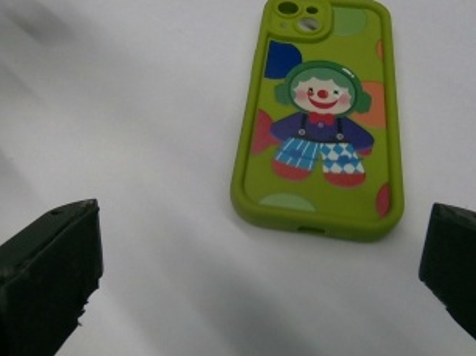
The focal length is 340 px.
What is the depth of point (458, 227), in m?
0.08
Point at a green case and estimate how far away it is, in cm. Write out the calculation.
Pixel: (318, 182)
Edges: (245, 120), (397, 120)
Span in the image = 397 - 245 = 152 px
Actual span ~ 7.3 cm
Distance = focal length * actual span / span in the image = 340 * 7.3 / 152 = 16.3 cm
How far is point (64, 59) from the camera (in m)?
0.21
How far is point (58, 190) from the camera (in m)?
0.17
